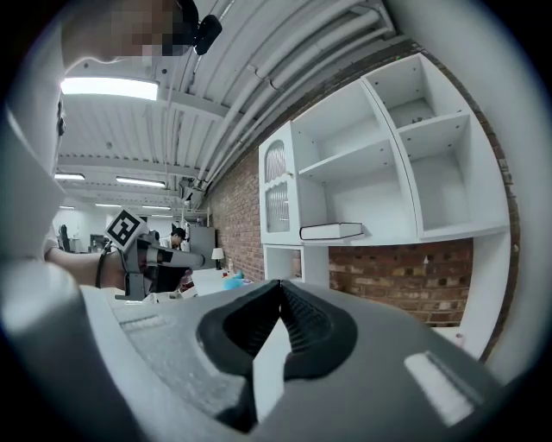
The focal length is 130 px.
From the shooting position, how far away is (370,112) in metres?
0.481

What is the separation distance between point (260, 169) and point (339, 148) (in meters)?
0.485

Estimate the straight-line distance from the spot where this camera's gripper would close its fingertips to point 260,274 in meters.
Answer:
1.320

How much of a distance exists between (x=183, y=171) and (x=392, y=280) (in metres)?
3.639

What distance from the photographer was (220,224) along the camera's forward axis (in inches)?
91.38

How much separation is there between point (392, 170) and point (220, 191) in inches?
102.17

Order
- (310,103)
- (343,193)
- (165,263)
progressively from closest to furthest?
(165,263) < (343,193) < (310,103)

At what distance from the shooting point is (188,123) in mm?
1412

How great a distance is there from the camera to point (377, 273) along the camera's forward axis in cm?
55.0

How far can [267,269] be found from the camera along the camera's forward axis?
0.723 meters

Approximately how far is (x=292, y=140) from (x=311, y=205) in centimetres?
33.8

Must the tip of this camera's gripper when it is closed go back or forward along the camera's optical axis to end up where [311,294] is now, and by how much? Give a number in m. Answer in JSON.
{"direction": "back", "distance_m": 0.024}

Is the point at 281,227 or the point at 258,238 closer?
the point at 281,227

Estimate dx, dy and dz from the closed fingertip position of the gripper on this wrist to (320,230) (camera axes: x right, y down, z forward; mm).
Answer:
(154, -11, 349)

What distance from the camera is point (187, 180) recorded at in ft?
9.747

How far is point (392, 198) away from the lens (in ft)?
1.548

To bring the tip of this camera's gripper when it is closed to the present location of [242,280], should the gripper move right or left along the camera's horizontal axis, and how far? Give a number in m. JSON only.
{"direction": "left", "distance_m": 0.430}

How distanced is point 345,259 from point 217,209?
8.091 feet

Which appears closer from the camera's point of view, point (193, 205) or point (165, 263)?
point (165, 263)

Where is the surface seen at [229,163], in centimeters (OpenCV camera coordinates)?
(-85.9, -95.0, 209.3)

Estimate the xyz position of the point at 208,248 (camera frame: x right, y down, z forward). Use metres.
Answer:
(-1.358, 0.571, 2.287)

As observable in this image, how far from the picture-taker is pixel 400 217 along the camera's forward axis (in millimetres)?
445

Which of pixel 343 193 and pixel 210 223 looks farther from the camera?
pixel 210 223

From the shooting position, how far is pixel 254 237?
140.3 cm

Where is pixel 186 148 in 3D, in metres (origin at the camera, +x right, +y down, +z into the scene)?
(-1.694, -1.270, 1.932)

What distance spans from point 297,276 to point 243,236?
942 millimetres

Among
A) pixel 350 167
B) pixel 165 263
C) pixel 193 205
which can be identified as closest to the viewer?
pixel 165 263
